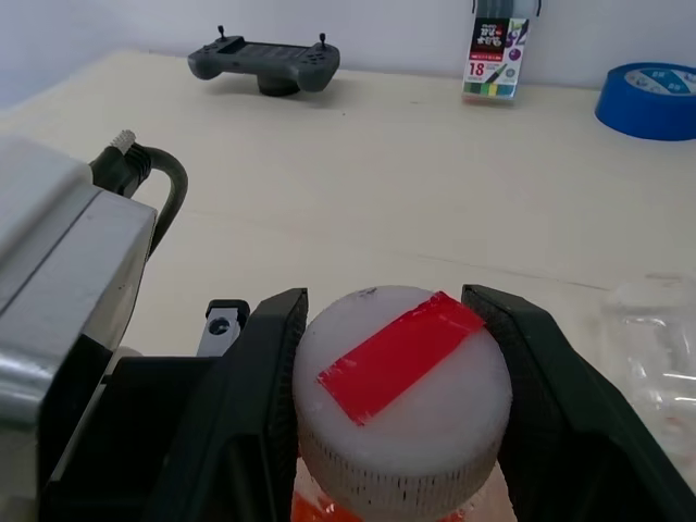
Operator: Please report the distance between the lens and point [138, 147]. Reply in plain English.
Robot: Around 4.6 in.
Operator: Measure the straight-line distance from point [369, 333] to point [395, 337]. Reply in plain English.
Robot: Around 0.2 in.
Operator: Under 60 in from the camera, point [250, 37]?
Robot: Yes.
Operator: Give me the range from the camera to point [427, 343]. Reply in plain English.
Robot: I'd estimate 2.9 in.
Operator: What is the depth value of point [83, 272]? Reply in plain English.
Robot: It's about 2.8 in away.
